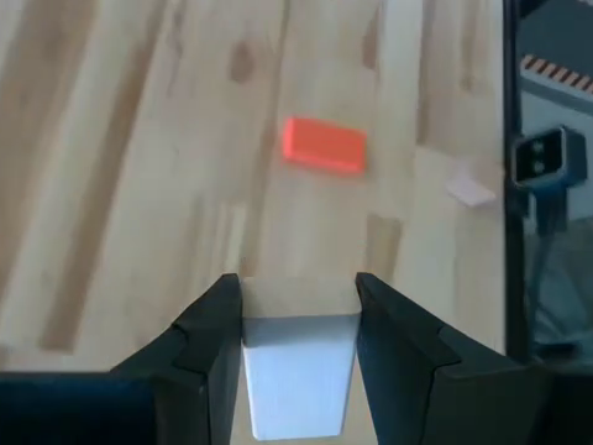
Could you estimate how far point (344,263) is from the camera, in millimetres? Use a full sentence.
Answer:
The depth of point (344,263) is 300 millimetres.
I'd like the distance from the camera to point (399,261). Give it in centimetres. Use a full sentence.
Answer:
In camera coordinates, point (399,261) has a depth of 31.9 centimetres.
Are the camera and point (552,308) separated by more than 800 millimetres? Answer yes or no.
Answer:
no
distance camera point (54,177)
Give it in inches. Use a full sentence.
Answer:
Relative to the camera, point (54,177) sits at a depth of 9.4 inches.
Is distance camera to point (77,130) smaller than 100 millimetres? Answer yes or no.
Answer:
no
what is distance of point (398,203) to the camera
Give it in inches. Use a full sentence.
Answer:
The distance between the lens and point (398,203) is 13.0 inches.
